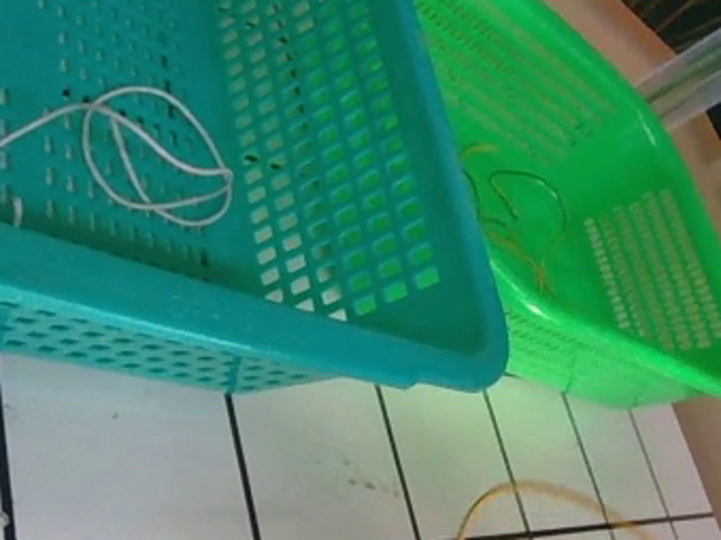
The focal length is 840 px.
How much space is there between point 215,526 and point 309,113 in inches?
7.22

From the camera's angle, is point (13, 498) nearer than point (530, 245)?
Yes

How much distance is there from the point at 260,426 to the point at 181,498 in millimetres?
55

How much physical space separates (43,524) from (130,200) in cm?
14.1

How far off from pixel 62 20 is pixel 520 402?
0.331m

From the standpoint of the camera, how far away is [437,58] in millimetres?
567

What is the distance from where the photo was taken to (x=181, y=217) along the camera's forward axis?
0.361 metres

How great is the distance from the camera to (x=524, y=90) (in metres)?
0.618

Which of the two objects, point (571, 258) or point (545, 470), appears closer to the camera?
point (545, 470)

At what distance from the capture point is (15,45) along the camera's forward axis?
0.337 m

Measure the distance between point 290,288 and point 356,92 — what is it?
0.089m

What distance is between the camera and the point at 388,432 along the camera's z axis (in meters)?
0.404

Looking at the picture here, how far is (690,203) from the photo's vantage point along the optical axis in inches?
26.09

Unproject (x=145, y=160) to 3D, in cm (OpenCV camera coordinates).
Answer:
(-9.2, -4.6, 36.2)

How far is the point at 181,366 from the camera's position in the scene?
0.932ft

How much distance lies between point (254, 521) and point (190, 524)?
3.1 centimetres

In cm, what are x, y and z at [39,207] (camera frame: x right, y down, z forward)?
(-11.8, -2.3, 30.6)

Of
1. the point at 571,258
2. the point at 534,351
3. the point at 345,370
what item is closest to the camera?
the point at 345,370

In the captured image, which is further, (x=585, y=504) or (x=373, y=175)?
(x=585, y=504)

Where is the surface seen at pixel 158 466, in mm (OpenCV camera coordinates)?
(-73, 71, 294)

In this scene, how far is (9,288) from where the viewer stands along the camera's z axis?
161 millimetres

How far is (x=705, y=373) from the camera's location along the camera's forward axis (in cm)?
47.6

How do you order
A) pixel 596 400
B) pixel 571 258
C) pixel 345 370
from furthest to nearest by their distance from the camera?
1. pixel 571 258
2. pixel 596 400
3. pixel 345 370
